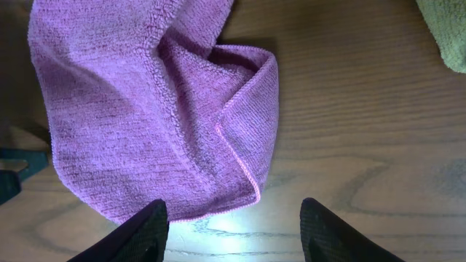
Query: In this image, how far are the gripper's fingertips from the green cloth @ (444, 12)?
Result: Close to 8.4 inches.
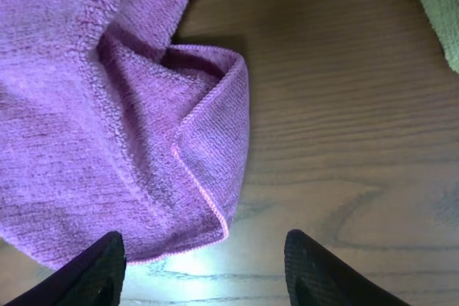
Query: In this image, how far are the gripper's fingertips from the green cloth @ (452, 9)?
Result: Close to 8.1 inches.
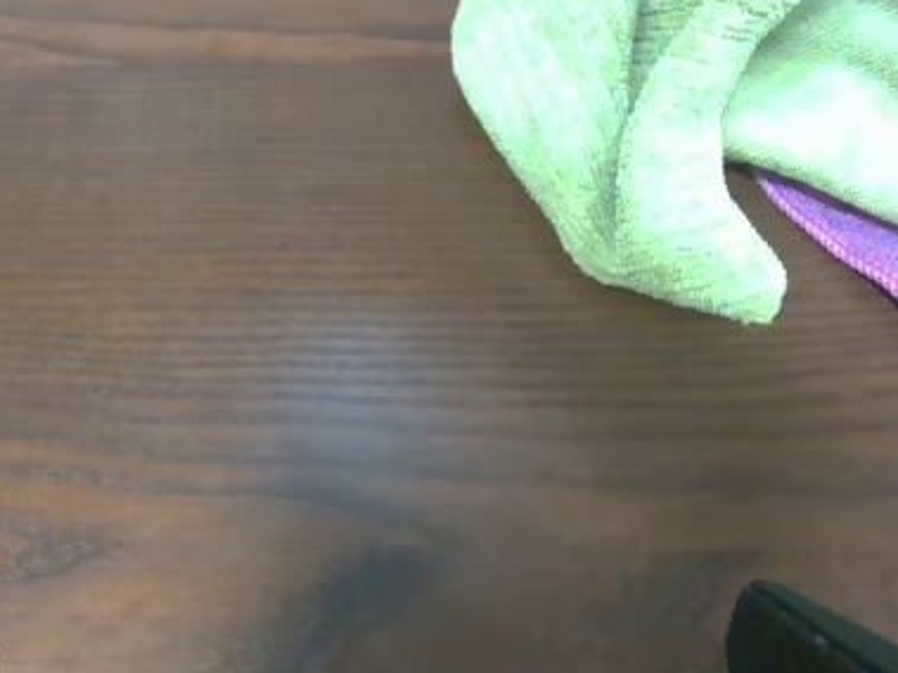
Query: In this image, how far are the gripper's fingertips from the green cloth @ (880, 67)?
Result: Close to 9.3 inches.
